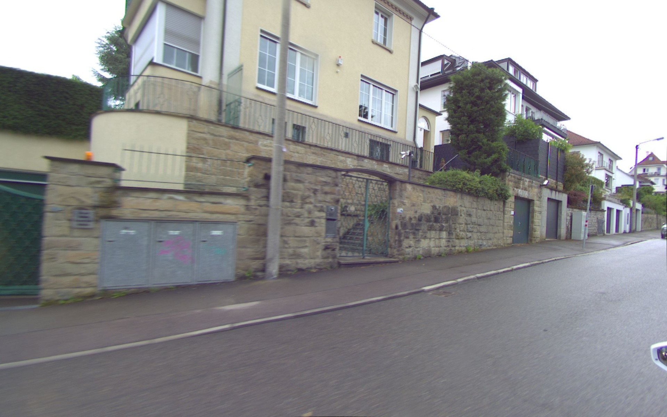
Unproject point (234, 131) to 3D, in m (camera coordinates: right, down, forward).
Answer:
(-3.09, -2.33, 10.43)

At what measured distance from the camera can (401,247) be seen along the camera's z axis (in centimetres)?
1040

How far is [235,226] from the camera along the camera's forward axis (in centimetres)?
744

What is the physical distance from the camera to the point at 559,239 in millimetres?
17908

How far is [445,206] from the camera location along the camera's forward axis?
1211 cm

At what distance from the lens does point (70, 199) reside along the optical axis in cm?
591

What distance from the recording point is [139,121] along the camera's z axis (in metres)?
9.17

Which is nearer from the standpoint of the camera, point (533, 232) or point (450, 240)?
point (450, 240)

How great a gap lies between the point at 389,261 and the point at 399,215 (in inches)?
55.3

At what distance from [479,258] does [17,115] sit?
1382 cm

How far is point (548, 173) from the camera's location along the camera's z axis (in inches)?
766

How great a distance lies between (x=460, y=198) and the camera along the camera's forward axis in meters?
12.7

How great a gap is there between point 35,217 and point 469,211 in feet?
41.8

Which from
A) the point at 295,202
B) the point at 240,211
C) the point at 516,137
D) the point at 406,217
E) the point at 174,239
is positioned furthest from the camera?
the point at 516,137

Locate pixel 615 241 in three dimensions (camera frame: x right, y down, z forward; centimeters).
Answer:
(1529, 162, 1871)

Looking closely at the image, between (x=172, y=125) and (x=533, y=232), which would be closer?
(x=172, y=125)

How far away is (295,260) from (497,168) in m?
11.1

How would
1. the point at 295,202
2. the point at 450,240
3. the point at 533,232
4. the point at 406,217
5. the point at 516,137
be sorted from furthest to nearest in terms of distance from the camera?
the point at 516,137, the point at 533,232, the point at 450,240, the point at 406,217, the point at 295,202

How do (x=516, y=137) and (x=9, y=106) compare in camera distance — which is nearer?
(x=9, y=106)

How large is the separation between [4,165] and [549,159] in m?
23.9

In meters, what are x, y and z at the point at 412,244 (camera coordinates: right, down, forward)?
(2.43, 1.03, 10.86)

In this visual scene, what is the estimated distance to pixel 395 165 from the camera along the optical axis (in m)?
15.5

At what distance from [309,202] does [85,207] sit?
4.48 m
